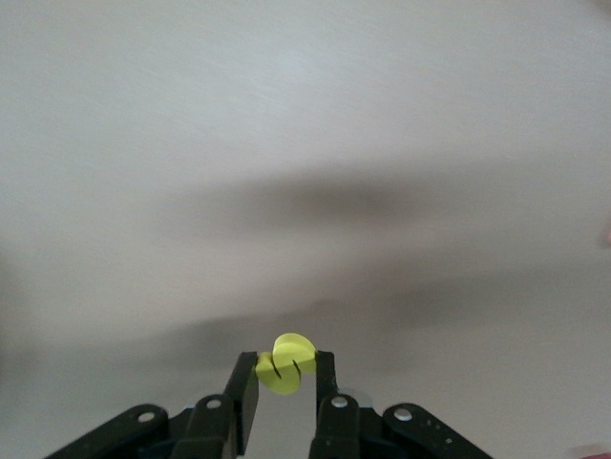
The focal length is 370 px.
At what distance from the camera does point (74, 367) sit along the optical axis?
222 millimetres

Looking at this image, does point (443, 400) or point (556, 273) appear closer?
point (556, 273)

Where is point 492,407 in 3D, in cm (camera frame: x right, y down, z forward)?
(11.2, 10.6, 22.4)

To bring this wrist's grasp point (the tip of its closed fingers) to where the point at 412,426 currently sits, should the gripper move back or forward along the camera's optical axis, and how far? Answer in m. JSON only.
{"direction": "back", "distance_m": 0.061}

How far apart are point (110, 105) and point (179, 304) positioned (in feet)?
0.364

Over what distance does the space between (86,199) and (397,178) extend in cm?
16.5

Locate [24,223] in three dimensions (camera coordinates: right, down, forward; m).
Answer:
(-0.155, -0.006, 0.201)

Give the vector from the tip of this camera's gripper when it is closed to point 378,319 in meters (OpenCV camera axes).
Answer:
(0.050, -0.013, 0.046)

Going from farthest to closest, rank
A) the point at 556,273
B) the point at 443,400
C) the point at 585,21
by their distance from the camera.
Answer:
the point at 443,400, the point at 556,273, the point at 585,21

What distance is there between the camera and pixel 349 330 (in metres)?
0.212

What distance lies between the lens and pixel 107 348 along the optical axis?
219 millimetres

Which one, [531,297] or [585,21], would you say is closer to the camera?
[585,21]

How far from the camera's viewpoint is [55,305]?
0.212 m

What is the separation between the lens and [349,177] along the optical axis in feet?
0.627

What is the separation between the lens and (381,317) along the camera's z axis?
0.689ft

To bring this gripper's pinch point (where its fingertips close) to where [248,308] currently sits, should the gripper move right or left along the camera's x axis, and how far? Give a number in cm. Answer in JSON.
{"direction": "left", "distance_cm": 2.4}

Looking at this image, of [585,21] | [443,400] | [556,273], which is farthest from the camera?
[443,400]

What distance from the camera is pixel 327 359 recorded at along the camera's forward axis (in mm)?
153

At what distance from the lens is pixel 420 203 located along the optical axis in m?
0.194

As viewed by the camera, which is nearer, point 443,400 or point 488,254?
point 488,254

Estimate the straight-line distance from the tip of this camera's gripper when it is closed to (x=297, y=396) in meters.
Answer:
0.070

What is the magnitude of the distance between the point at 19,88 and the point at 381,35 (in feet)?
0.592

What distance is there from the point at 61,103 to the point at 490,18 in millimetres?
213

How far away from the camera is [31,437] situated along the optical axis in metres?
0.235

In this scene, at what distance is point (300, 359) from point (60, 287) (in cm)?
15.3

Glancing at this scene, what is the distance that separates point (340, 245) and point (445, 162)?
6.9 cm

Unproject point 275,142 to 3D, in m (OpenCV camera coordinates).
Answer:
(-0.017, -0.046, 0.187)
